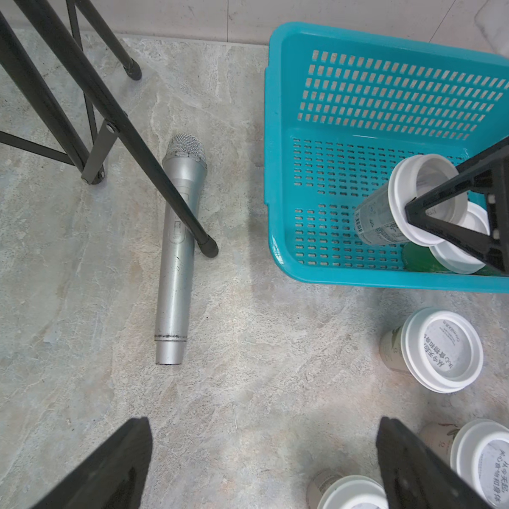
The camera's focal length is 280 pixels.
Considering the teal basket @ (371, 99) and the silver microphone, which is closer to the gripper's fingertip position?
(A) the silver microphone
(B) the teal basket
A
left or right: which way does the silver microphone go to reach the yogurt cup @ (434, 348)?
(A) right
(B) left
A
On screen, is the teal basket @ (371, 99) positioned down or up compared with the yogurt cup?
(A) down
(B) up
B
